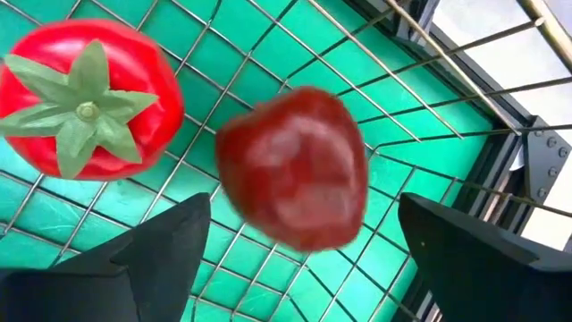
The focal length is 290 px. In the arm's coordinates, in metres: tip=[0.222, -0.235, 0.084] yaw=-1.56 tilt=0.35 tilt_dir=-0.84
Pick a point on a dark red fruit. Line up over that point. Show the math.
Dark red fruit: at (294, 180)
Going straight down, the gripper lands at: (295, 194)
Offset right in the image ≈ 0.000 m
Offset up in the image ≈ 0.006 m
Image right, in the arm's axes = (cos(yaw), sin(yaw)) = (cos(-1.56), sin(-1.56)) = (0.011, -1.000)
Image up, in the arm's axes = (-sin(yaw), cos(yaw)) = (1.000, 0.011)
Move = offset right * image right + offset up * image up = 0.000 * (0.011, -1.000) + 0.006 * (1.000, 0.011) = (0.006, 0.000) m
Target = tip + move = (0.222, -0.235) + (0.006, 0.000) = (0.228, -0.235) m
Length of the move = sqrt(0.006^2 + 0.000^2) = 0.006 m
Already lined up (within 0.02 m)? 0.006 < 0.02, so yes
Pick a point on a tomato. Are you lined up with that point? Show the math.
Tomato: at (85, 99)
Going straight down, the gripper lands at: (295, 194)
Offset right in the image ≈ -0.080 m
Offset up in the image ≈ 0.040 m
Image right, in the arm's axes = (cos(yaw), sin(yaw)) = (cos(-1.56), sin(-1.56)) = (0.011, -1.000)
Image up, in the arm's axes = (-sin(yaw), cos(yaw)) = (1.000, 0.011)
Move = offset right * image right + offset up * image up = -0.080 * (0.011, -1.000) + 0.040 * (1.000, 0.011) = (0.039, 0.080) m
Target = tip + move = (0.222, -0.235) + (0.039, 0.080) = (0.261, -0.155) m
Length of the move = sqrt(0.039^2 + 0.080^2) = 0.089 m
Lined up (within 0.02 m)? 0.089 >= 0.02, so no
